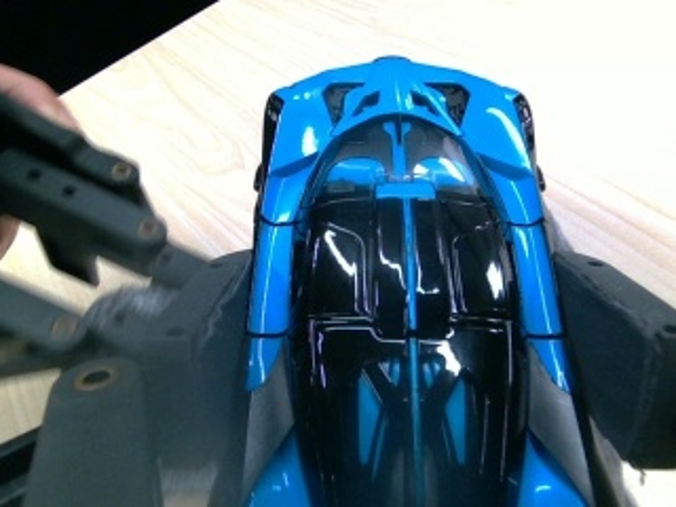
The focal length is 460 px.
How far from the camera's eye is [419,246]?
0.264 feet

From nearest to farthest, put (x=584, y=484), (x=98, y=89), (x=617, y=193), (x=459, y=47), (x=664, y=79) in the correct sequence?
(x=584, y=484) < (x=617, y=193) < (x=664, y=79) < (x=459, y=47) < (x=98, y=89)

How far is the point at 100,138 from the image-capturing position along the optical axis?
36.7 cm

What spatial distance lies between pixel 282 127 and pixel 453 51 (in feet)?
0.871

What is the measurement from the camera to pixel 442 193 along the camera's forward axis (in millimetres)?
85

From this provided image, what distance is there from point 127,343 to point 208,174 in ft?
0.695

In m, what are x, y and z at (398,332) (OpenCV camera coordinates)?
(0.010, 0.013, 0.078)

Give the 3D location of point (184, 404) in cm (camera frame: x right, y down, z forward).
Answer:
(-2.2, 2.1, 6.6)

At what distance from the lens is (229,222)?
27.4 centimetres

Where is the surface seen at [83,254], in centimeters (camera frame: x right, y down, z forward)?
(-7.8, 0.0, 14.5)

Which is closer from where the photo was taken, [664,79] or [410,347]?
[410,347]

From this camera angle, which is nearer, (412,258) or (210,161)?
(412,258)

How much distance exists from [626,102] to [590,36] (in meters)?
0.069

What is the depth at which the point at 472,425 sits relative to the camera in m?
0.075

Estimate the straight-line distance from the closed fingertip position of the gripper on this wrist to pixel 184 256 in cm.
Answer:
6.0

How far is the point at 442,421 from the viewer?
74 mm

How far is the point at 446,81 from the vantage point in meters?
0.102

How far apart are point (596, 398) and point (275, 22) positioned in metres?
0.416

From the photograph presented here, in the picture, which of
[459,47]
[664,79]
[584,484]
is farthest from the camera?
[459,47]

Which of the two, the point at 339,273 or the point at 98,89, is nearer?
the point at 339,273

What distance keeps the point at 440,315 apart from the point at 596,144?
0.211 meters

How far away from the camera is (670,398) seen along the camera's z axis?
0.211 ft

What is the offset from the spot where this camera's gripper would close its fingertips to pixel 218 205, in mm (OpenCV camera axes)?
(-87, -36, 173)

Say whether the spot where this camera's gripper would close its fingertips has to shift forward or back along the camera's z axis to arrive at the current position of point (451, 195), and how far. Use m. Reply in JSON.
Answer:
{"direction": "back", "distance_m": 0.027}

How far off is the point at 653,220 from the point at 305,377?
199mm

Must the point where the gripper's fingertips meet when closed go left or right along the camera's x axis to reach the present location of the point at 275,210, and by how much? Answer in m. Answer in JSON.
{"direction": "left", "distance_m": 0.025}

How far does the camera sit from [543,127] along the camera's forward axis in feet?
0.834
